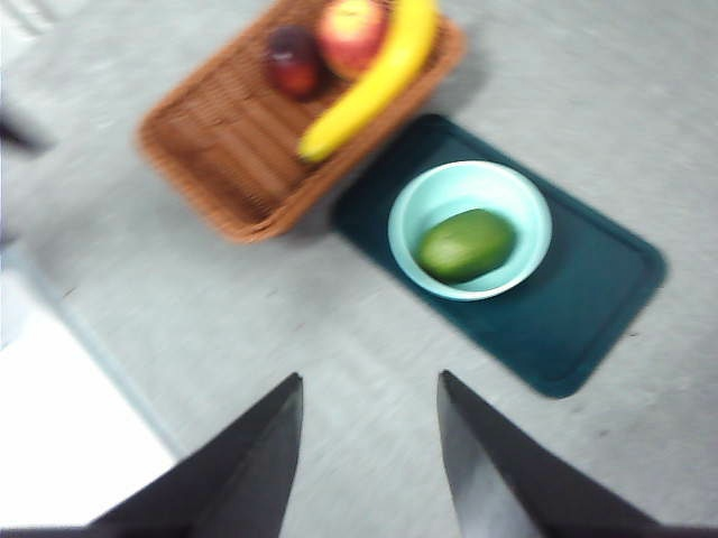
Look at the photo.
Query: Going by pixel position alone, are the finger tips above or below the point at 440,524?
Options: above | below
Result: above
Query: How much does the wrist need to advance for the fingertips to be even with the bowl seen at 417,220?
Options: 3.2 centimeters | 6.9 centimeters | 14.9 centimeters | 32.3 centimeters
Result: 32.3 centimeters
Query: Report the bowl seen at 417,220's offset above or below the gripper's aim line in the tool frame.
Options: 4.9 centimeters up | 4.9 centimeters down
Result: 4.9 centimeters down
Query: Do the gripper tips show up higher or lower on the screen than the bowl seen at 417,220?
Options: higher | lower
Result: lower
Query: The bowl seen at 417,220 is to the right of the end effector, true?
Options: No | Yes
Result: Yes
